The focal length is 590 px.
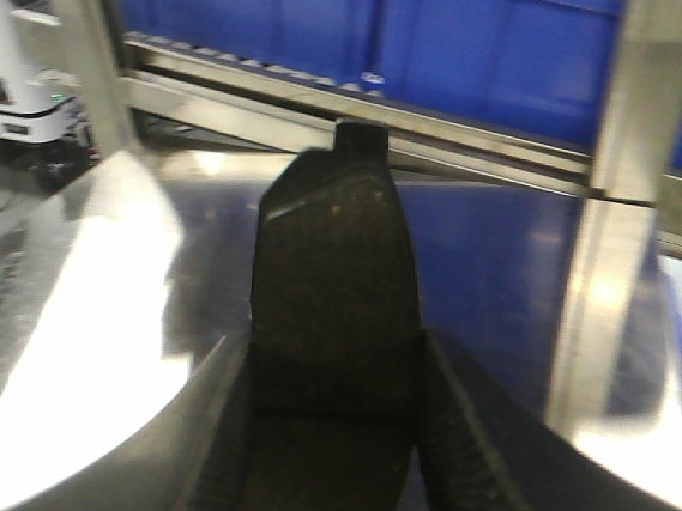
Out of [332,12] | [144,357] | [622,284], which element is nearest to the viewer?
[144,357]

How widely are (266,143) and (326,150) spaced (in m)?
0.621

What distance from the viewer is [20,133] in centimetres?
211.1

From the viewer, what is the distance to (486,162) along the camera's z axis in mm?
667

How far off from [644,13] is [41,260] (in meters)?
0.576

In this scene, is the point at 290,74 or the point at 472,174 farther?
the point at 290,74

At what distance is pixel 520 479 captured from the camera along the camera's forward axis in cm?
6.8

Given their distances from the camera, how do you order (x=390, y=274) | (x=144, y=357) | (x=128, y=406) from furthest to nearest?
1. (x=144, y=357)
2. (x=128, y=406)
3. (x=390, y=274)

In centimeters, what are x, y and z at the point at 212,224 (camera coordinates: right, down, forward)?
(-12.9, -3.1, 59.2)

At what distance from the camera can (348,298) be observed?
11.2 centimetres

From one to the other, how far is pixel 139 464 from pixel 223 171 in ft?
2.072

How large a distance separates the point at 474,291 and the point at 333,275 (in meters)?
0.419

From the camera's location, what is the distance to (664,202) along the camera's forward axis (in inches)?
25.91

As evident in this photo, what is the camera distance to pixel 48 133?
2110mm

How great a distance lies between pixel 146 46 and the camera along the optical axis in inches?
29.68

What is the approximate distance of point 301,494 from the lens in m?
0.123

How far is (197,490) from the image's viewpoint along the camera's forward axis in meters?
0.069

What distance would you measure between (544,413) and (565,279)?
14.9 cm

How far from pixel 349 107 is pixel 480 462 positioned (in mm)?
663

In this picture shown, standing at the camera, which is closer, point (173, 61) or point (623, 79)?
point (623, 79)

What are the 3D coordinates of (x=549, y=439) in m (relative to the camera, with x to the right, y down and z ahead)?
(0.027, 0.024, 0.080)

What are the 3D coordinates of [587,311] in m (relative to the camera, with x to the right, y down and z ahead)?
(0.201, 0.046, 0.488)

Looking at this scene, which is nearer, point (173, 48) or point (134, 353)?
point (134, 353)
